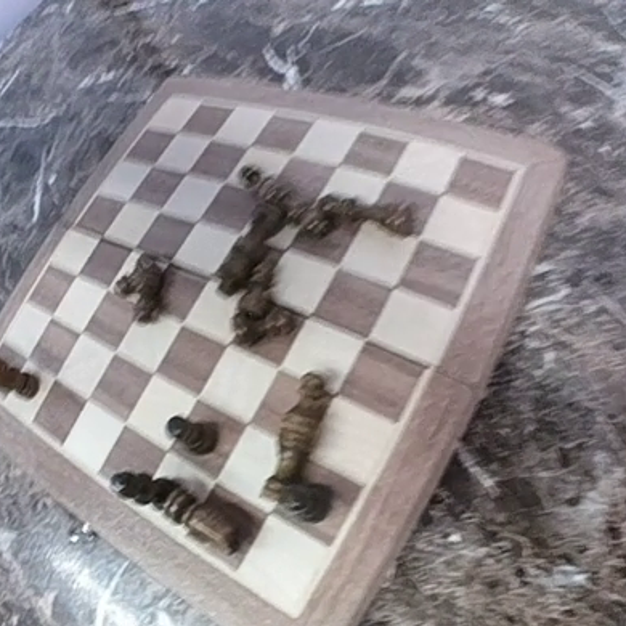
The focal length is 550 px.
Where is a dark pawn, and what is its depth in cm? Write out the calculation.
Pixel: (304, 501)
Edge pixels: (280, 494), (329, 507)
Size in the image = √((329 − 280)² + (507 − 494)²) = 51 px
Physical size ≈ 2.1 cm
Depth = focal length × physical size / size in the image = 550 × 2.1 / 51 = 22.6 cm
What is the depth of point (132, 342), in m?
0.292
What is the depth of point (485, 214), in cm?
24.5
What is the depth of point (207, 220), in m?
0.302
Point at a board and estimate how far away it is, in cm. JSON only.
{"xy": [405, 317], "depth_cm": 24.2}
